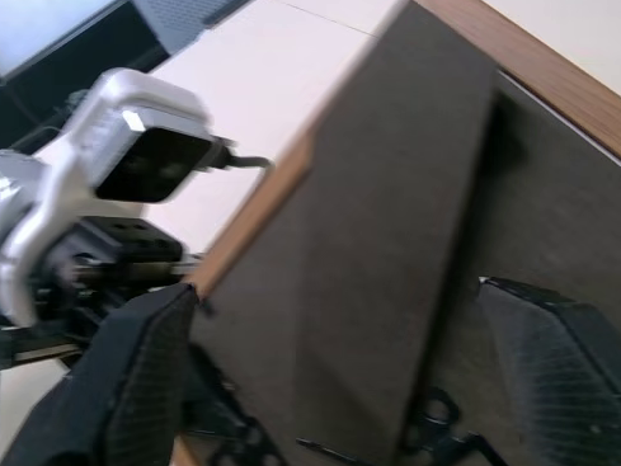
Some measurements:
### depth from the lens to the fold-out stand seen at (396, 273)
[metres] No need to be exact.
0.14 m

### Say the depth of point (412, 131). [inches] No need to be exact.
6 in

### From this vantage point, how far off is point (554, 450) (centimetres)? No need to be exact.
8 cm

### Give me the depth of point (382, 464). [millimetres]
142 mm

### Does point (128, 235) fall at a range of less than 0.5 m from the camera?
Yes

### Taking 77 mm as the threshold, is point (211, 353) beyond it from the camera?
Yes

